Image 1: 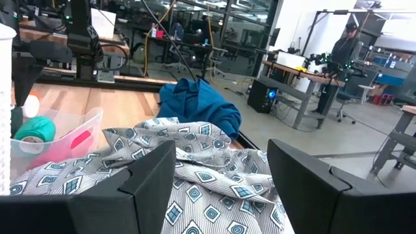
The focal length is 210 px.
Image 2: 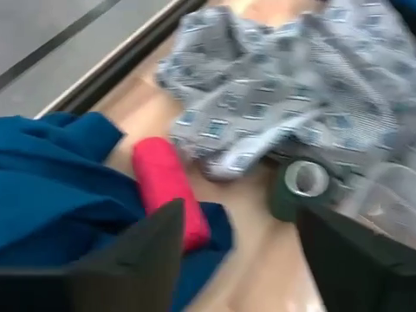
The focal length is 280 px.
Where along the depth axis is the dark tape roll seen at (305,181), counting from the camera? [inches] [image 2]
9.1 in.
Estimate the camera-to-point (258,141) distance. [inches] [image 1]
94.4 in.
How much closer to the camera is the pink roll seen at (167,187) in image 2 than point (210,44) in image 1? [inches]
132.4 in.
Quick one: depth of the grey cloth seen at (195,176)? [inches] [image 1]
11.0 in.
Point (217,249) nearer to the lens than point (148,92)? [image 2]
Yes.
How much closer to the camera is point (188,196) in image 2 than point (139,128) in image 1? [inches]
3.7 in.
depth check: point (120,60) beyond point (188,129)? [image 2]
Yes.
